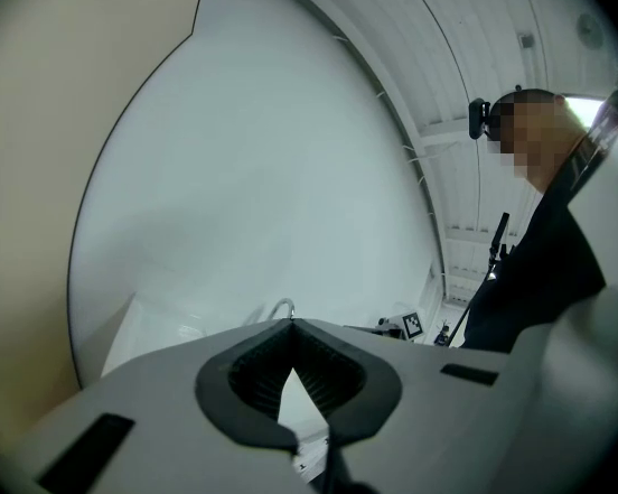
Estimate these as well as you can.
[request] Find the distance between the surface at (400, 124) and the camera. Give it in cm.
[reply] Around 140.1 cm.
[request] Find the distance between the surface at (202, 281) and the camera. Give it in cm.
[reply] Around 55.9 cm.
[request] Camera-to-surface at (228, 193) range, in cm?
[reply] Around 57.8 cm.
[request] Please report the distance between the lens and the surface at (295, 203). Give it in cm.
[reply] Around 77.8 cm.
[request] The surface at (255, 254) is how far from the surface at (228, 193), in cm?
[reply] Around 27.4 cm.
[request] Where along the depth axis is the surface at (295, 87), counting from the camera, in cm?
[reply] Around 67.4 cm.
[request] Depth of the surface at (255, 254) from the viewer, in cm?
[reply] Around 68.8 cm.
